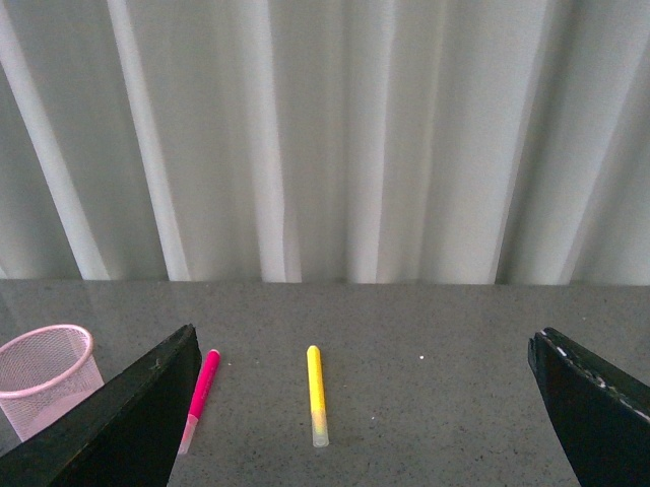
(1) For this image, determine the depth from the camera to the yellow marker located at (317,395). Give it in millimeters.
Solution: 435 millimeters.
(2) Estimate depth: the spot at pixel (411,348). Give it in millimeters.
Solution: 512 millimeters.
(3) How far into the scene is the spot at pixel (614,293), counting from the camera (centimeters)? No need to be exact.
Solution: 61 centimeters.
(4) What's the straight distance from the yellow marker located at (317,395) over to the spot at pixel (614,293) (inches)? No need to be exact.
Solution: 19 inches.
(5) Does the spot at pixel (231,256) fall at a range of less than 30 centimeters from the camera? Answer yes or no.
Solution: No.
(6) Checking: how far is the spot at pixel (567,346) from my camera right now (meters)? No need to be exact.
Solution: 0.09 meters.
